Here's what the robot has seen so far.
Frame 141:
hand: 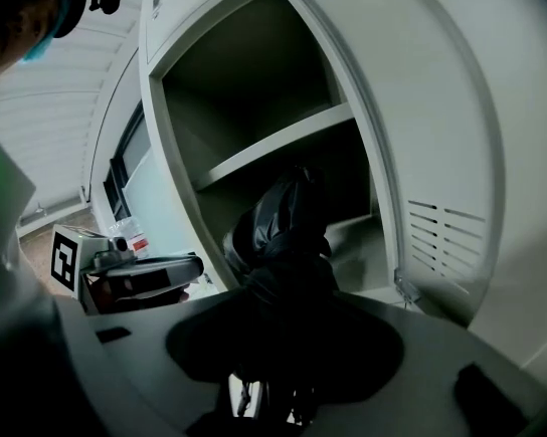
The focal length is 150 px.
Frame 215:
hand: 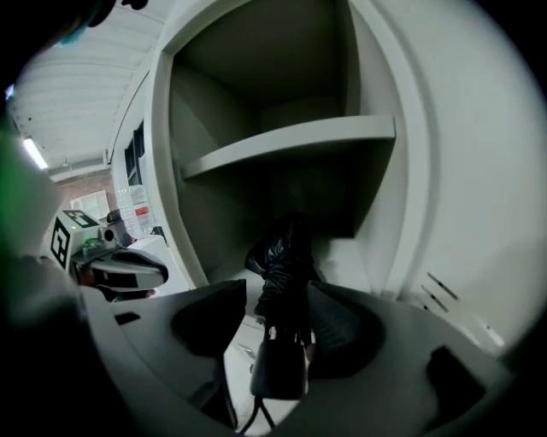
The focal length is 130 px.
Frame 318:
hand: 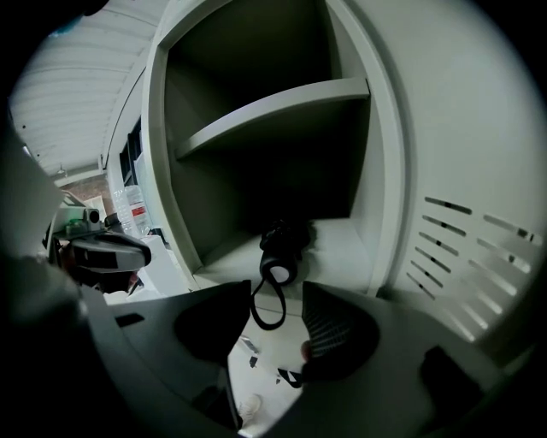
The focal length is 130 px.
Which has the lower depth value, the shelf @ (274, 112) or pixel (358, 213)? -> The shelf @ (274, 112)
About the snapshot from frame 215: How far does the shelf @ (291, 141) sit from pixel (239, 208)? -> 9.9in
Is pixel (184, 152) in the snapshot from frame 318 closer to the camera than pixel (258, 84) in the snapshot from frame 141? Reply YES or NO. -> YES
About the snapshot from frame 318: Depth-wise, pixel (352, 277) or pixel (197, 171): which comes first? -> Pixel (352, 277)
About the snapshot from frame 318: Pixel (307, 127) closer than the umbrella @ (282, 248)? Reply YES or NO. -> NO
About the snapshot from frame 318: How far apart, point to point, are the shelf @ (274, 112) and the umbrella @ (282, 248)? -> 5.7in
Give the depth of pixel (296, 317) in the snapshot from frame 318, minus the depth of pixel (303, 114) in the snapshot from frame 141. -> -12.5in
